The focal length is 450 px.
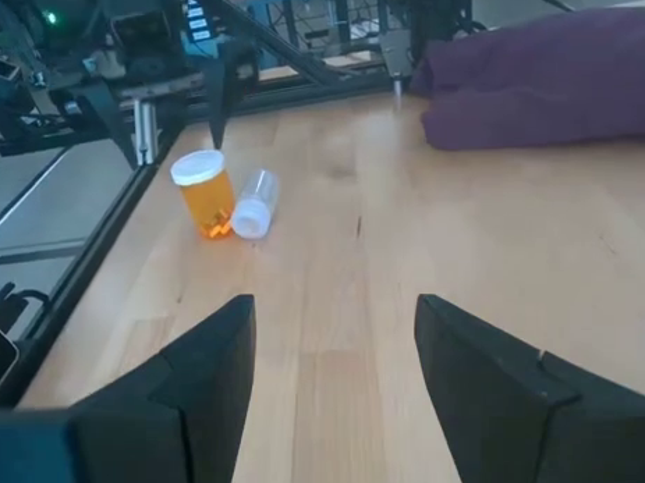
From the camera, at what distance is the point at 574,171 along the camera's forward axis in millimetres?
376

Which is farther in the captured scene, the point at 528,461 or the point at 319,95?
the point at 319,95

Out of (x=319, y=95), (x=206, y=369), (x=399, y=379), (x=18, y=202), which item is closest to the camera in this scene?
(x=206, y=369)

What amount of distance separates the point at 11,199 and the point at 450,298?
2687 mm

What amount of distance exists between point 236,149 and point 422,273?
0.303 meters

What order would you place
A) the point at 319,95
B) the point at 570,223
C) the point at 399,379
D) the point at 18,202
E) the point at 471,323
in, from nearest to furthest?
1. the point at 471,323
2. the point at 399,379
3. the point at 570,223
4. the point at 319,95
5. the point at 18,202

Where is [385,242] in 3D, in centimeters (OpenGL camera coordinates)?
(4.7, -0.1, -34.4)

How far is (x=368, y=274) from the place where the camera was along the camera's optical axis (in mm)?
319

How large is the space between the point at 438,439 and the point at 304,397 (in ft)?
0.239

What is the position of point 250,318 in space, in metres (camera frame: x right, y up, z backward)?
(-0.014, -0.015, -0.088)

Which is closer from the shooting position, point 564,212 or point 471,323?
point 471,323

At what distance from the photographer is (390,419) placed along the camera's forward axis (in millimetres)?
230

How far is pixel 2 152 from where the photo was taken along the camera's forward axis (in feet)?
2.074

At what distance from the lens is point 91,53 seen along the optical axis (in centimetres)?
36.7

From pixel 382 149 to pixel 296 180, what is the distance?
95 millimetres

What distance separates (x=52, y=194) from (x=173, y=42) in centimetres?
229.0

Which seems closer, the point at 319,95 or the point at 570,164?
the point at 570,164

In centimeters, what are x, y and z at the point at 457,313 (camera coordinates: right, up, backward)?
(2.7, -1.5, -9.3)

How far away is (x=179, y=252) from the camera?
0.381 metres

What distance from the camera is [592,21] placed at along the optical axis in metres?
0.426

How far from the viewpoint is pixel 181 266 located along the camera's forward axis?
0.364 metres

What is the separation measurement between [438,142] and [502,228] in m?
0.135

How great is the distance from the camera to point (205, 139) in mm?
566
